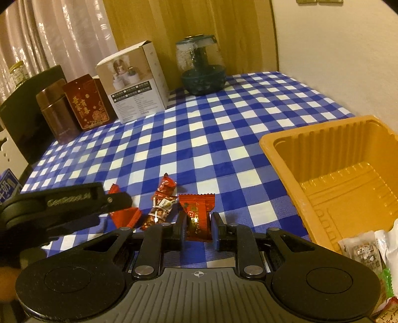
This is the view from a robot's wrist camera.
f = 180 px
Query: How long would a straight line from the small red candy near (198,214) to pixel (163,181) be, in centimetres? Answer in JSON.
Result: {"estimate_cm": 11.0}
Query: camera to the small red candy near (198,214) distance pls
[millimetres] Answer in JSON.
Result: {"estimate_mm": 144}
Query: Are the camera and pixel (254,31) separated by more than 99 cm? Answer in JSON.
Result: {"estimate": false}
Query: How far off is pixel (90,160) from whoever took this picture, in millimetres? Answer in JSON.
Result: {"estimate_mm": 373}
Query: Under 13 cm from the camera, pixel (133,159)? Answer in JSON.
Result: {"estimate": false}
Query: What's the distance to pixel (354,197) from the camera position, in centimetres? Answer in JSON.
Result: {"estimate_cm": 17.2}
